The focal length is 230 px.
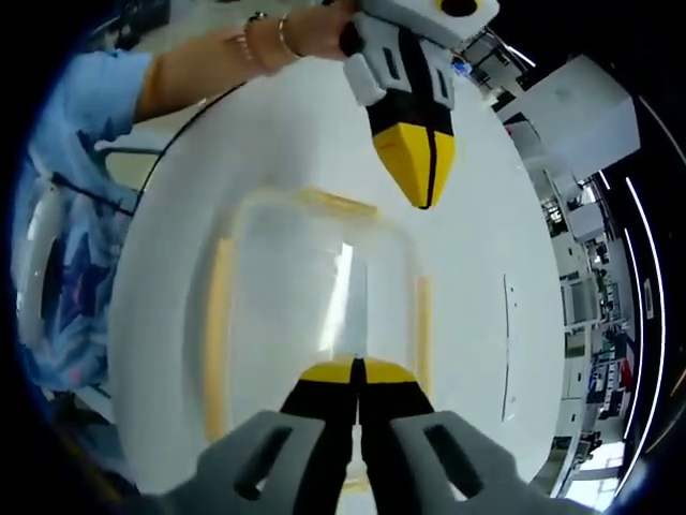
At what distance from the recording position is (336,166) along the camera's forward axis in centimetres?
26.3

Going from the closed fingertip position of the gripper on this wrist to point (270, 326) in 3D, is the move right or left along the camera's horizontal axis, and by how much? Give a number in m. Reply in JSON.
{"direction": "left", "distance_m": 0.084}

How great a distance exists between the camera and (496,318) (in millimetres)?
336

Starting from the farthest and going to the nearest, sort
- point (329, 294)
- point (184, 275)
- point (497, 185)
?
point (497, 185) → point (329, 294) → point (184, 275)

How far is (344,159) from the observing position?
27.4 cm

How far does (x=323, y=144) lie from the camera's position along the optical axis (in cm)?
26.6

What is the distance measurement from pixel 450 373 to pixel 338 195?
26.8 cm

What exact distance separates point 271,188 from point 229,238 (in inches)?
2.76

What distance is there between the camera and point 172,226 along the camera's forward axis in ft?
0.519

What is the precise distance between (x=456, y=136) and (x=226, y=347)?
2.070 feet

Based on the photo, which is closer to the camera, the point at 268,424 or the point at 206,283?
the point at 268,424

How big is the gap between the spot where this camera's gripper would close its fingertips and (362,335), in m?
0.091

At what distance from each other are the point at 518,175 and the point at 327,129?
0.855 m

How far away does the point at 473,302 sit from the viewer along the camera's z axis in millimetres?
312

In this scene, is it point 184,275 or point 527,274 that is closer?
point 184,275

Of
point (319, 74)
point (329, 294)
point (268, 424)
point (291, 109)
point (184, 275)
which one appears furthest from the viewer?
point (319, 74)

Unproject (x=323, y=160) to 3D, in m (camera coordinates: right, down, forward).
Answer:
(-0.039, -0.124, 0.258)

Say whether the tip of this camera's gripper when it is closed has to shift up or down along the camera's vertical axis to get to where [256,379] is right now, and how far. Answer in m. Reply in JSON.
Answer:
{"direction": "down", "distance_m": 0.045}

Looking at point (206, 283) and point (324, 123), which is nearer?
point (206, 283)

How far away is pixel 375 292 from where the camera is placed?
0.238 m

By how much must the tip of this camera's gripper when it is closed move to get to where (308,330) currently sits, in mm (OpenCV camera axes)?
(-54, 8, 66)

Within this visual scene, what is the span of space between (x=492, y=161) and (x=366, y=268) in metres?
0.625

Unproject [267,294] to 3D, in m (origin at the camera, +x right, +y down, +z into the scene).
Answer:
(-0.077, 0.030, 0.187)

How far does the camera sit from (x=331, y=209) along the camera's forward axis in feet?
0.797

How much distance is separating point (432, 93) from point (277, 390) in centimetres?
25.5

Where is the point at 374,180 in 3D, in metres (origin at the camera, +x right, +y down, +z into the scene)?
(0.026, -0.106, 0.286)

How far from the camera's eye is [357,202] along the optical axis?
26.2 cm
